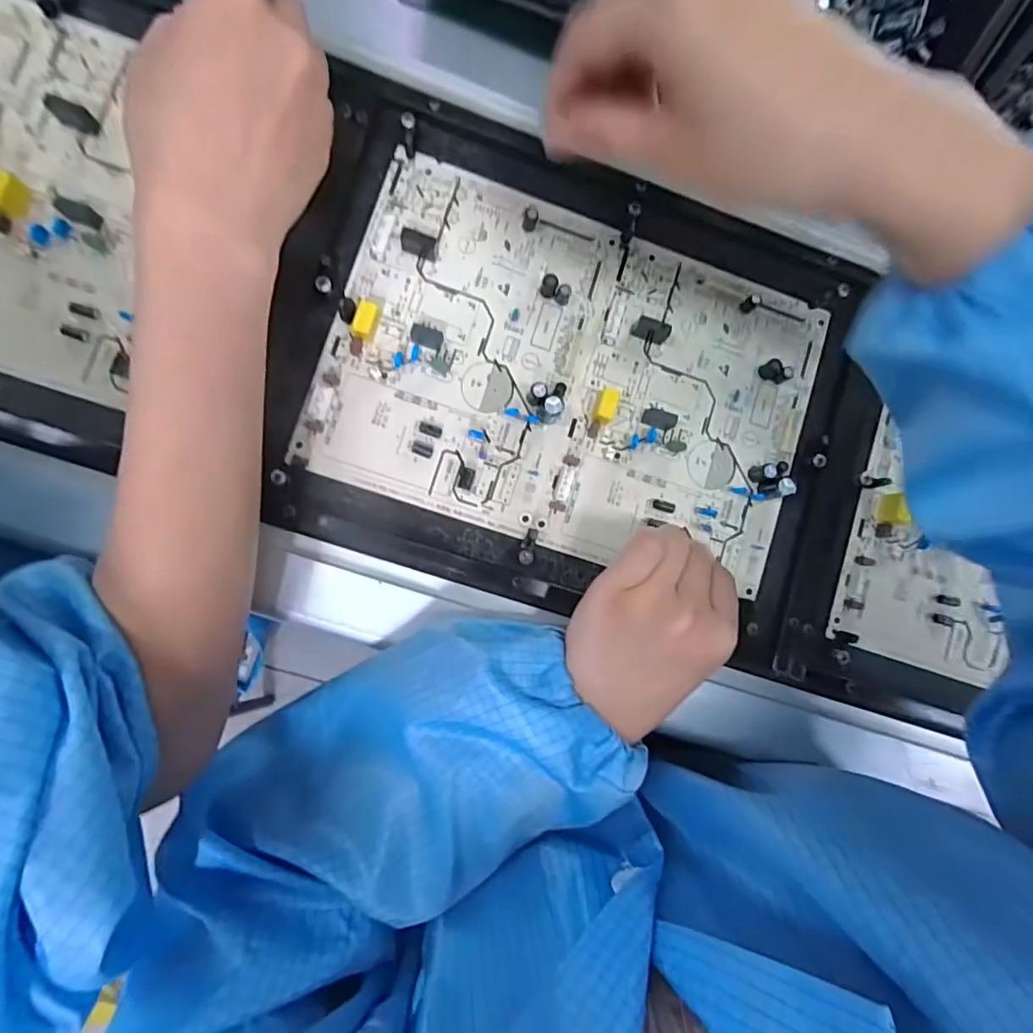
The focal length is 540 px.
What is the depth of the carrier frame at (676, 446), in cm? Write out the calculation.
Edge pixels: (276, 287), (863, 470)
Real size ≈ 36.6 cm
Size in pixels = √((863 - 276)² + (470 - 287)²) = 615 px
Distance = focal length · real size / size in pixels = 540 · 36.6 / 615 = 32.1 cm
